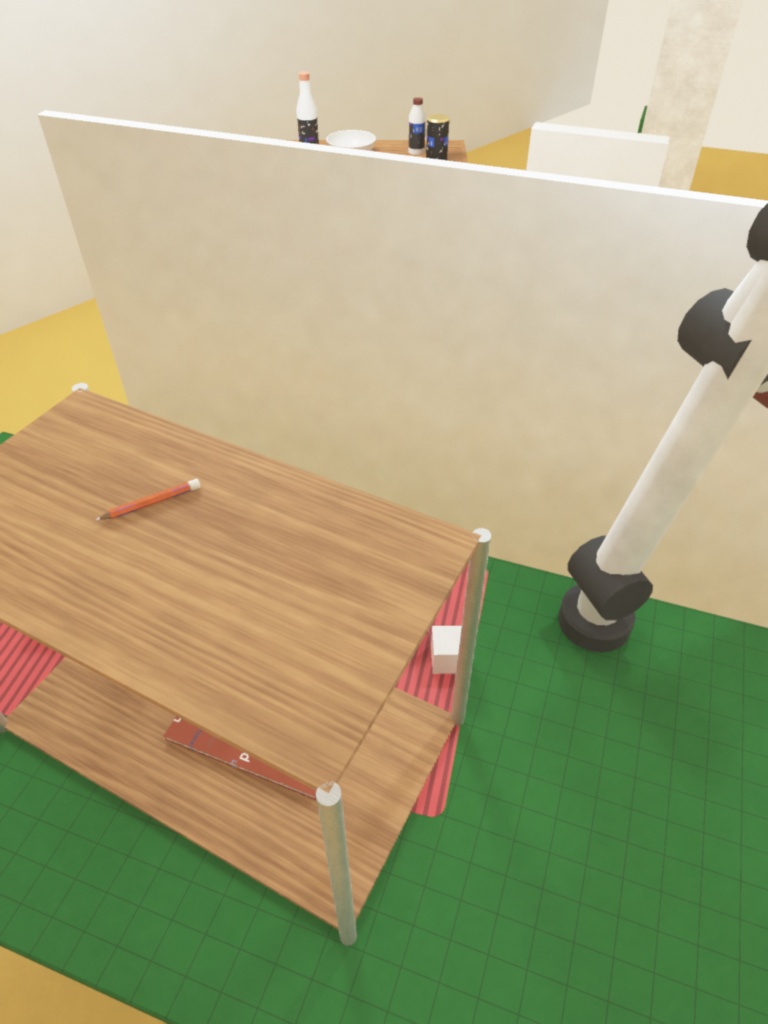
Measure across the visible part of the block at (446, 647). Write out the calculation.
True size ≈ 5.7 cm
Edges: (446, 626), (446, 673)
Size in the image = 673 - 626 = 47 px
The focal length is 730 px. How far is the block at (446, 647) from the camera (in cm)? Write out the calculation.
Distance = focal length · true size / size in the image = 730 · 5.7 / 47 = 88.5 cm
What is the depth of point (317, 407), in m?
1.397
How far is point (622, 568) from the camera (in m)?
0.843
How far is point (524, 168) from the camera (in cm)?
414.9
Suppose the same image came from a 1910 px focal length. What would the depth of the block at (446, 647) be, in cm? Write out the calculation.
Distance = focal length · true size / size in the image = 1910 · 5.7 / 47 = 231.6 cm
